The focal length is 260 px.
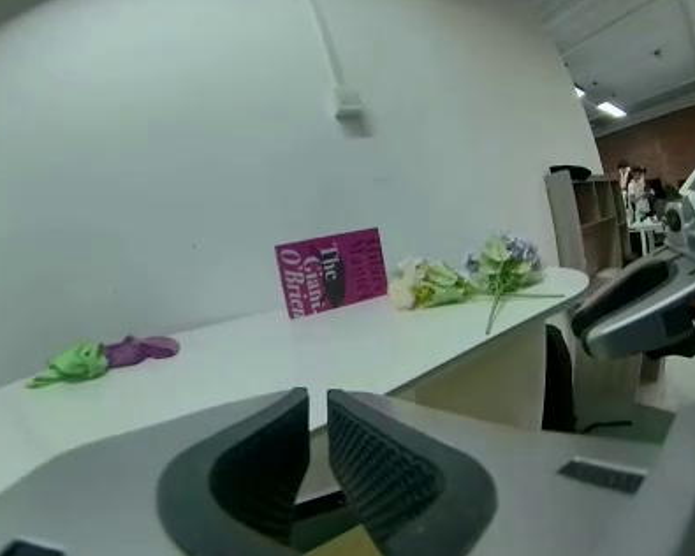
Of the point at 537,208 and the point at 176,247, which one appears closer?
the point at 176,247

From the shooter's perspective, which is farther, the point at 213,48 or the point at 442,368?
the point at 213,48

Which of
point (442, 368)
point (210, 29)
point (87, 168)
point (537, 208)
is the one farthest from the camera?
point (537, 208)

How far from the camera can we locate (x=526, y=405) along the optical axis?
418mm

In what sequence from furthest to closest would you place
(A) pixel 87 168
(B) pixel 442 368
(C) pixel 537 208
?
(C) pixel 537 208, (A) pixel 87 168, (B) pixel 442 368

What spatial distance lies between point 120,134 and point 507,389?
3.464 ft

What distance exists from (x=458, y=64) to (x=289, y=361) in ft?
4.237

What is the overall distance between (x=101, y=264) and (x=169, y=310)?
22.3 cm

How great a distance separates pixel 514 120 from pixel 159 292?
1.533 meters

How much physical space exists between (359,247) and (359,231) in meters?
0.035

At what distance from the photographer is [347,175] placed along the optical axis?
741mm

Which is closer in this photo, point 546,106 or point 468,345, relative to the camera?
point 468,345

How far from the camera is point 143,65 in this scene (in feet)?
1.665

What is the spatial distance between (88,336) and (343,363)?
2.319 feet

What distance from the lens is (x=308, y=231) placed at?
0.706 meters

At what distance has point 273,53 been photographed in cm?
64.7

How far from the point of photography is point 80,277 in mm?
490

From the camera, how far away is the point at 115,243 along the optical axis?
0.525 m

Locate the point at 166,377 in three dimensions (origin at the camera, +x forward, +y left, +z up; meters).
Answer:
(0.306, 0.245, -0.141)

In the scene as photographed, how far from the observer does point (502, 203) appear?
0.970m

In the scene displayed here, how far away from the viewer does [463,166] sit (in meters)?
0.896

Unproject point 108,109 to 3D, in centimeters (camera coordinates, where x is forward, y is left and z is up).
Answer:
(48.5, 66.1, 47.0)

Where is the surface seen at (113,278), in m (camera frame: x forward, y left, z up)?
(0.526, 0.590, -0.010)
